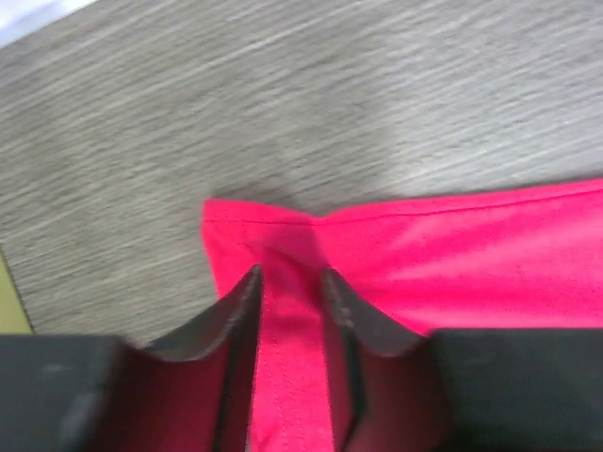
From where this photo was taken, how far away is the spot at (428, 20)? (in centimetres) Digits only.

13.2

From where this photo was taken, how far away is the spot at (28, 132)? (in centimetres) Digits only.

16.8

From where this photo was taken, how far away is the spot at (306, 402)? (in centimetres) Digits only.

16.3

From where this photo was taken, how far away is the spot at (172, 228)? (in centimetres) Digits only.

16.3

From where this photo was taken, how far away is the spot at (46, 281)? (in centimetres) Digits only.

18.0

From where this photo was taken, how far away is the spot at (195, 234)? (in centimetres) Digits only.

16.2

Could you estimate how far the spot at (58, 189) is from the camera? (in centimetres) Digits only.

17.0

Give an estimate of the distance between the spot at (58, 189) and the spot at (195, 234). (in centimetres) Digits only.

7.0

